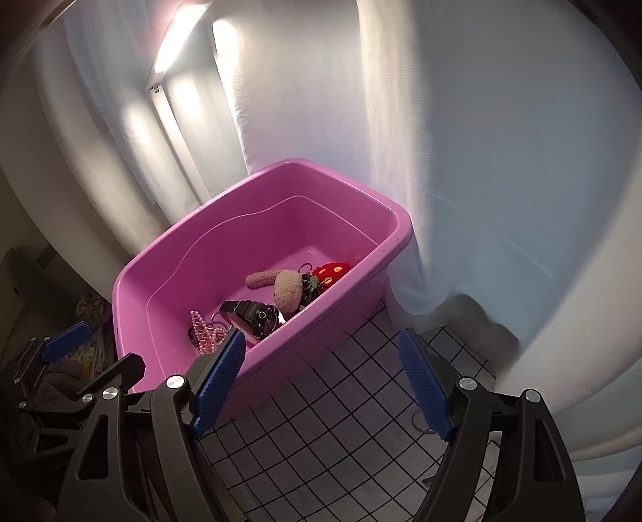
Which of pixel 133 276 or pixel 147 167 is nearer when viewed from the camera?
pixel 133 276

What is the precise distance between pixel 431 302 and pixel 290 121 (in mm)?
314

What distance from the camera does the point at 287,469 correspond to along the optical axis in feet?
0.86

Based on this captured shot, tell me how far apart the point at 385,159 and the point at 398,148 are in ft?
0.16

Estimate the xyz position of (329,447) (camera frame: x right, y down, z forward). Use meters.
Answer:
(0.010, 0.238, 0.278)

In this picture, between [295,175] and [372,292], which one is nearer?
[372,292]

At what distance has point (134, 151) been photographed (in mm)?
351

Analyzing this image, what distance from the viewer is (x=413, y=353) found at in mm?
97

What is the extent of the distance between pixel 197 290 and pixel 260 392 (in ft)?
0.69

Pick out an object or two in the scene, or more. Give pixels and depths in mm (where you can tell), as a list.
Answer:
- watch (257,315): 342 mm
- clip (205,333): 356 mm
- tub (321,321)

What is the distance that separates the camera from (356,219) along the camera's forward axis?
0.32 metres

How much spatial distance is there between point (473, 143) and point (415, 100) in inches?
2.02

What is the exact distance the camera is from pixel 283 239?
0.45 meters

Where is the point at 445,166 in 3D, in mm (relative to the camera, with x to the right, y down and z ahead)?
(89, -76, 149)

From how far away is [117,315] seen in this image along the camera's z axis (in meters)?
0.23

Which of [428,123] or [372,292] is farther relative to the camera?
[372,292]

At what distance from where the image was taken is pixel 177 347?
1.107 feet

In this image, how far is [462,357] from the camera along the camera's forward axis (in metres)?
0.32
